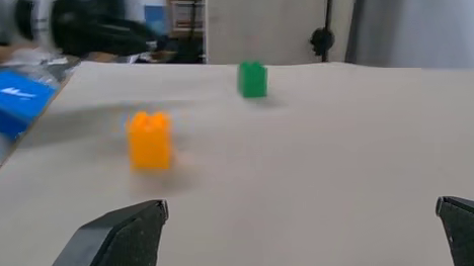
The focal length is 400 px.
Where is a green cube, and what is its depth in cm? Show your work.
Position in the image: (252, 74)
Opposite edges: (252, 63), (252, 97)
Size in pixels = 97 - 63 = 34 px
Physical size ≈ 4.5 cm
Distance from the camera = focal length * physical size / size in pixels = 400 * 4.5 / 34 = 52.9 cm
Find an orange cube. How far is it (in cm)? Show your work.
Position in the image: (148, 130)
Opposite edges: (147, 113), (151, 169)
Size in pixels = sqrt((151 - 147)^2 + (169 - 113)^2) = 56 px
Physical size ≈ 4.8 cm
Distance from the camera = focal length * physical size / size in pixels = 400 * 4.8 / 56 = 34.3 cm
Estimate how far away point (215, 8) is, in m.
1.03
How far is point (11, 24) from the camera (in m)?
0.39
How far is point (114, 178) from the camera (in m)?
0.34
